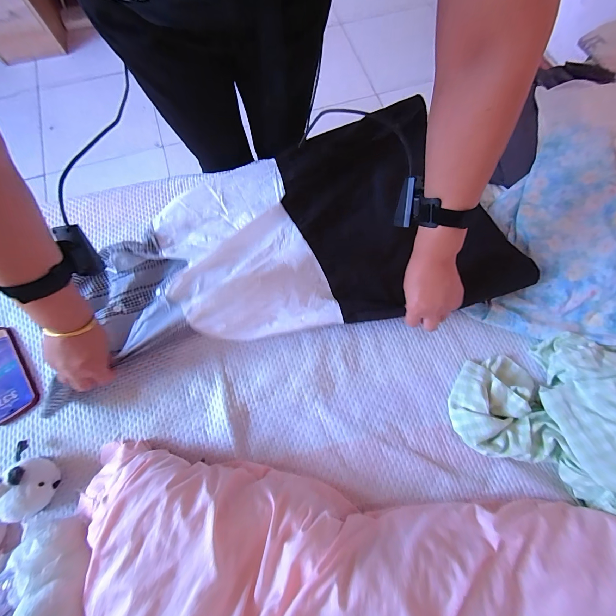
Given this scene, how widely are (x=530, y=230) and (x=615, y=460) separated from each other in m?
0.395

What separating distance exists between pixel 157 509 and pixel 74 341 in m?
0.260

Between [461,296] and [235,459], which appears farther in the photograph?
[235,459]

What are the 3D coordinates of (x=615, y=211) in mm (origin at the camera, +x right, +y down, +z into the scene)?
(555, -174, 502)

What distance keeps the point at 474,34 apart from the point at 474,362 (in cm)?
47.2

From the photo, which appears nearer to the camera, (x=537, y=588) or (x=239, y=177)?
(x=537, y=588)

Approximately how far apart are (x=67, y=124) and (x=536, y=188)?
2138 mm

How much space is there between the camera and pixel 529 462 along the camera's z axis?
46.9cm

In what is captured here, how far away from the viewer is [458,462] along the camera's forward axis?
0.475m

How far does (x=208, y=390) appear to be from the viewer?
1.640 ft

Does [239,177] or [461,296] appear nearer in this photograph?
[461,296]

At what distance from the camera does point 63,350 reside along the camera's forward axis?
1.300 ft

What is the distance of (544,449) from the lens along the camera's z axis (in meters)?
0.455

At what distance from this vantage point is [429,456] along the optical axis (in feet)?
1.568

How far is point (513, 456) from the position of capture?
459 millimetres

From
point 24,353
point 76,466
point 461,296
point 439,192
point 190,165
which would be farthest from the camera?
point 190,165

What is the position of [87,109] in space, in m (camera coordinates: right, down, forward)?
(-1.260, -1.135, 1.586)

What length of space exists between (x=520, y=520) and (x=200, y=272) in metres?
0.638

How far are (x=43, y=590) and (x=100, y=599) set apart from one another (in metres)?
0.077

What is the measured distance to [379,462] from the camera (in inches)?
18.65

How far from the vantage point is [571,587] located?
1.193ft

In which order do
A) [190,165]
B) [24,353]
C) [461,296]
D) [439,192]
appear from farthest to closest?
[190,165] > [24,353] > [461,296] > [439,192]

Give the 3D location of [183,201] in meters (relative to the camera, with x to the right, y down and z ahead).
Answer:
(-0.238, -0.204, 0.531)
